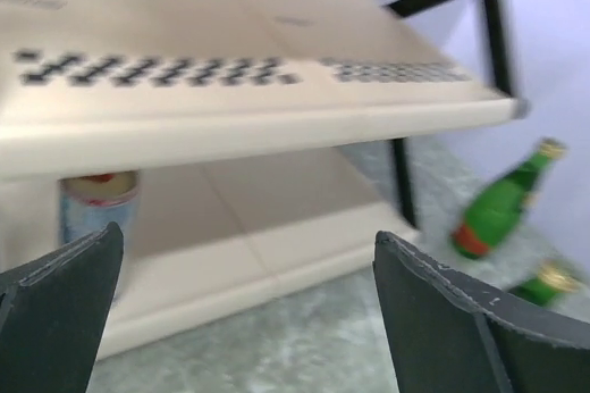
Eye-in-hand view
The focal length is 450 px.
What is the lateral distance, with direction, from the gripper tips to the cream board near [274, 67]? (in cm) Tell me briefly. Best guess: 1.1 cm right.
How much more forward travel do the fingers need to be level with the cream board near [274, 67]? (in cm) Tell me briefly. The cream board near [274, 67] is 20.3 cm ahead.
